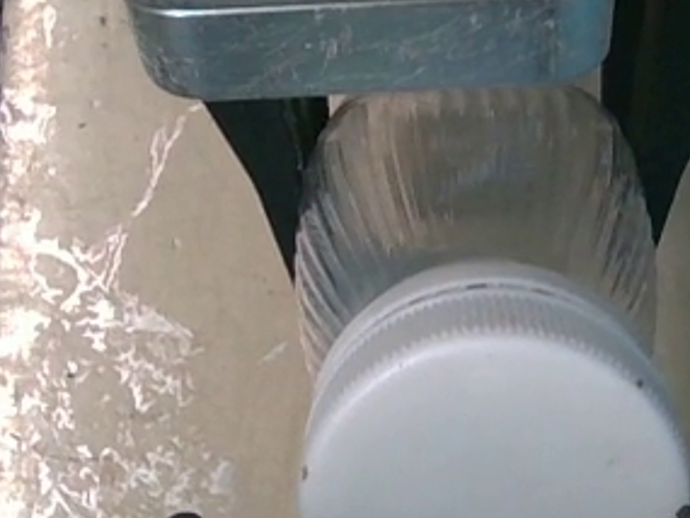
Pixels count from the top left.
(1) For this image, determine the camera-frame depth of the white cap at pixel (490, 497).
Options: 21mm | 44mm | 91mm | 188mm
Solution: 91mm
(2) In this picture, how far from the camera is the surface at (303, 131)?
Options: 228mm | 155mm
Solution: 155mm
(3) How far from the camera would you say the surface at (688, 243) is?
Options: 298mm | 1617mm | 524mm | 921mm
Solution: 298mm
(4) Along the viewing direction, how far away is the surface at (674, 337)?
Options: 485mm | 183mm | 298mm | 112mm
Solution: 298mm
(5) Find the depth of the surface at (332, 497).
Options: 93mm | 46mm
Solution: 93mm
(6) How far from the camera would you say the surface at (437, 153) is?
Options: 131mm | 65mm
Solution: 131mm
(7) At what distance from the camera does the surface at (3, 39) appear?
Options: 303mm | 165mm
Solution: 303mm
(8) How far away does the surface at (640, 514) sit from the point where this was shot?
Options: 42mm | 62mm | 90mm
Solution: 90mm
